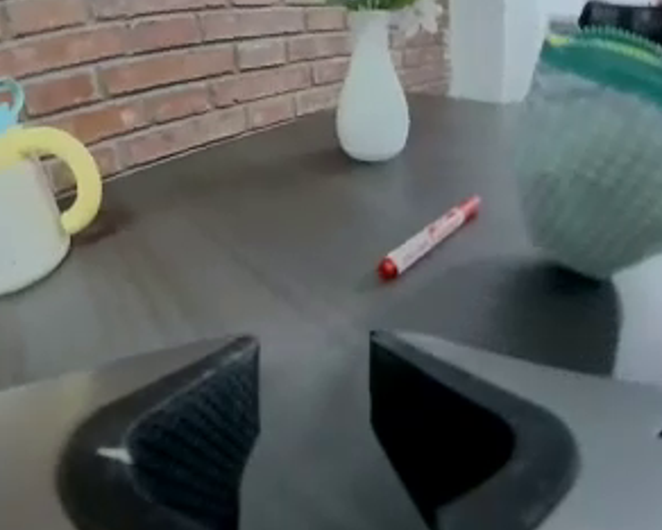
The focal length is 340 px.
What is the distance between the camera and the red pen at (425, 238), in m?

0.279

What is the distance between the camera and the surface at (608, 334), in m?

0.198

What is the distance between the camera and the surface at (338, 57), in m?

0.685

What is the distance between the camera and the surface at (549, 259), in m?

0.262

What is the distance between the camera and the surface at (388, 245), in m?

0.300

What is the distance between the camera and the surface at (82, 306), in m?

0.252

